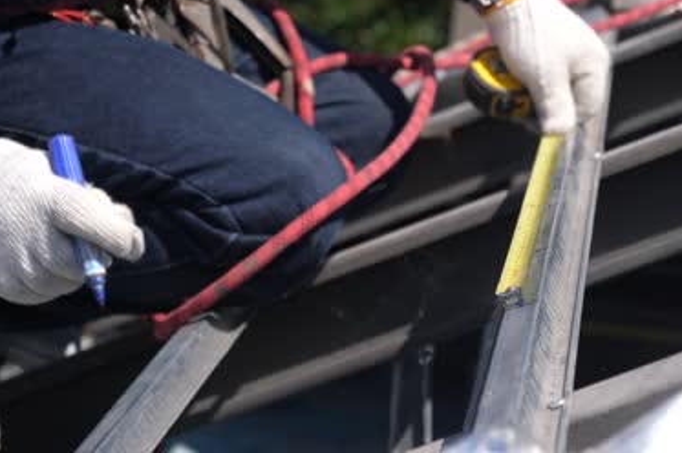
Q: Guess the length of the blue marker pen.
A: 0.13 m
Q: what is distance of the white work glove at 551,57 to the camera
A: 1.39 m
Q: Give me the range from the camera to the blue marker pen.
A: 1.17 m
